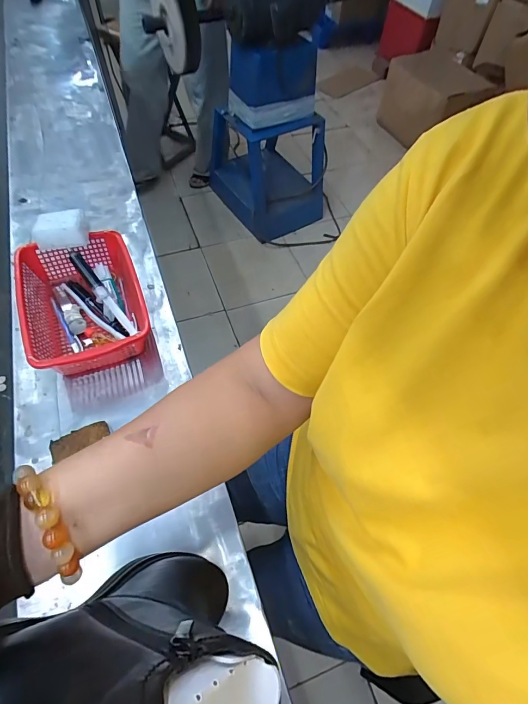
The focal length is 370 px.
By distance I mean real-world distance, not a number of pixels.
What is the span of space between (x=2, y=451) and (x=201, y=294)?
117.3cm

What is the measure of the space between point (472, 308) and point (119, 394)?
0.44 m

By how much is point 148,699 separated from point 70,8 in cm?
162.1

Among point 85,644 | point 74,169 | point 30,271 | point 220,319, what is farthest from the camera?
point 220,319

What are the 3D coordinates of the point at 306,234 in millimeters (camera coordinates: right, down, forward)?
(212, -581, 1839)

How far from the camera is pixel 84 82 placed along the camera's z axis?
960mm

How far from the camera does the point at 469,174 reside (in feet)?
0.60

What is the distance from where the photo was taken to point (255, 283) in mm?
1637

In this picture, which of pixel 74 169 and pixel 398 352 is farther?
pixel 74 169

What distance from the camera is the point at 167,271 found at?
1660 mm

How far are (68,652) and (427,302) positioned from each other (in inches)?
10.08

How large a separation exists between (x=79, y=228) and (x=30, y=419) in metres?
0.27

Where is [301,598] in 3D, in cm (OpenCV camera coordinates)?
(4.6, 30.7, 46.2)

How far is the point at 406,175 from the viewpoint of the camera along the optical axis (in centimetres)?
21.2

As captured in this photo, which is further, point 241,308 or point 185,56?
point 241,308

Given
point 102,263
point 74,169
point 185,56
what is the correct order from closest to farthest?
point 102,263, point 74,169, point 185,56

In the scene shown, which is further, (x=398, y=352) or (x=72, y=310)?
(x=72, y=310)

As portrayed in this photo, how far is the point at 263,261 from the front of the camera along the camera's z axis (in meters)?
1.70

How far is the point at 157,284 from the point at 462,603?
55.7 centimetres

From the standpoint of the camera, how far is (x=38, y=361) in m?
0.44

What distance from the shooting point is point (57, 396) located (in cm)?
48.5

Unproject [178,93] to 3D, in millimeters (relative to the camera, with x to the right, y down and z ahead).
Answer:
(-437, -1319, 1892)

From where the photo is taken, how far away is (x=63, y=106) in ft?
2.88
